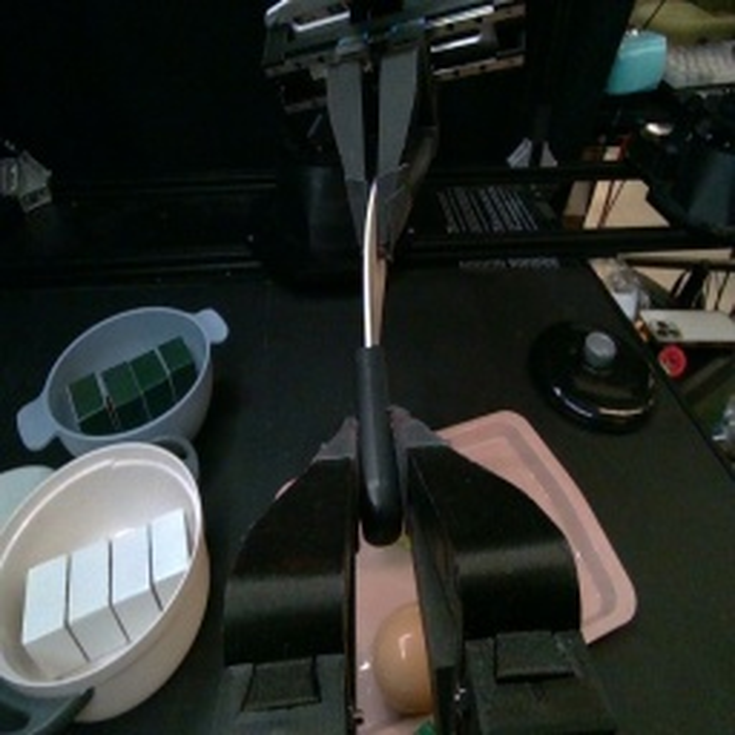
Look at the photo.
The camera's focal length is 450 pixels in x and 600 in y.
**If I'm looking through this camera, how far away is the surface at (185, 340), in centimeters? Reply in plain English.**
The z-distance from the camera to the surface at (185, 340) is 39.6 cm.

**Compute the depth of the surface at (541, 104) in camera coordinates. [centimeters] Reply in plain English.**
Along the camera's viewing axis, the surface at (541, 104) is 73.0 cm out.

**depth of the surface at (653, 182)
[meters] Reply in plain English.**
From where the picture was taken, the surface at (653, 182) is about 0.669 m away.

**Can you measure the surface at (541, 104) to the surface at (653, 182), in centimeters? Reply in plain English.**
From the surface at (541, 104) to the surface at (653, 182) it is 19.4 cm.

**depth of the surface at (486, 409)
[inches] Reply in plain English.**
From the lens, the surface at (486, 409) is about 16.3 in away.

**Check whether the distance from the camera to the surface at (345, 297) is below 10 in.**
Nope.

